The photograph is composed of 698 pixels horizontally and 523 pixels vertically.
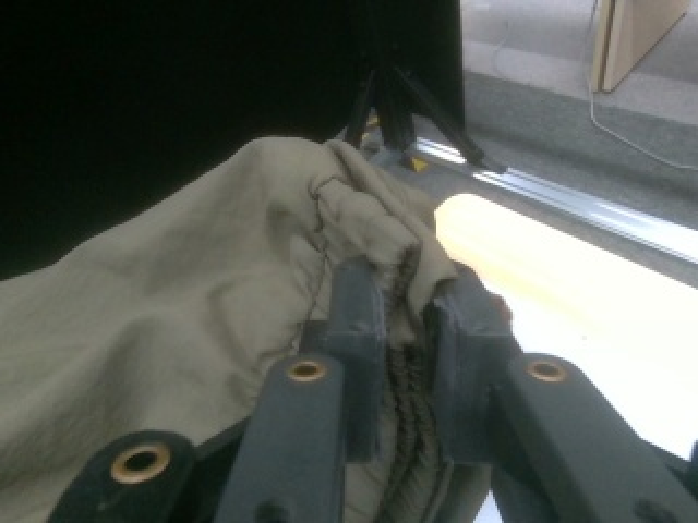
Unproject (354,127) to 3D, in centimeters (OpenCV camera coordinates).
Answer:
(1.8, -41.6, 146.8)

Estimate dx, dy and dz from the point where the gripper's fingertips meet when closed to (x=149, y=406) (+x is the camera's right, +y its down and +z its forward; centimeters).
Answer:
(-7.2, 3.8, 3.4)

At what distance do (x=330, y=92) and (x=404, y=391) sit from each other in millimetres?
1390

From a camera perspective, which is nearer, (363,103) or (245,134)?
(245,134)

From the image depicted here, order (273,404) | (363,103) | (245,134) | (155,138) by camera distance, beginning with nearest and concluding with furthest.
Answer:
(273,404), (155,138), (245,134), (363,103)

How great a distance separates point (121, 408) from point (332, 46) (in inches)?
51.65

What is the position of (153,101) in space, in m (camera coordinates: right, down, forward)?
(-0.429, -0.354, 1.048)

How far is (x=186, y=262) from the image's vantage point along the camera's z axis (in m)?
0.166

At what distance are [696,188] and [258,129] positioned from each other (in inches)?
45.93

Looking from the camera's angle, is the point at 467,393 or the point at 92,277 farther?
the point at 92,277

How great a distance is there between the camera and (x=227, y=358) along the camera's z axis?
130mm

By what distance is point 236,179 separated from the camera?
149mm

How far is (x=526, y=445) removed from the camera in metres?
0.059

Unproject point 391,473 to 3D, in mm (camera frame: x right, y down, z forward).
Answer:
(8, 39, 86)

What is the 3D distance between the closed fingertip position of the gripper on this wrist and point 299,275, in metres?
0.026

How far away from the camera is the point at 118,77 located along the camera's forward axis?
0.977 m

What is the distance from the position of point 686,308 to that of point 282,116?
112.6 cm

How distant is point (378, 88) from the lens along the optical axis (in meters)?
1.423

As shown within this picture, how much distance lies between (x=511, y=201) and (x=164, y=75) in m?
0.945

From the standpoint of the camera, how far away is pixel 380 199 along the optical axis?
0.103 m

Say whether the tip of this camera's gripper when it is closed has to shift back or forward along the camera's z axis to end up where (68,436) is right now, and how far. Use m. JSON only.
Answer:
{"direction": "forward", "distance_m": 0.045}

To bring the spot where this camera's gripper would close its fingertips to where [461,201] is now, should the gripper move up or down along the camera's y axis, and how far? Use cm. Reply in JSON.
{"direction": "up", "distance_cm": 7.0}

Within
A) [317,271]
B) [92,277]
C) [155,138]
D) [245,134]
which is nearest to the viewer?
[317,271]

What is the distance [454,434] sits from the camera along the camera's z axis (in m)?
0.077

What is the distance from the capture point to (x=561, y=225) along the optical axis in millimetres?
1240

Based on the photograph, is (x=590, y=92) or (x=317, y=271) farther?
(x=590, y=92)

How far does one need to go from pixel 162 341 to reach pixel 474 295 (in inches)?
4.18
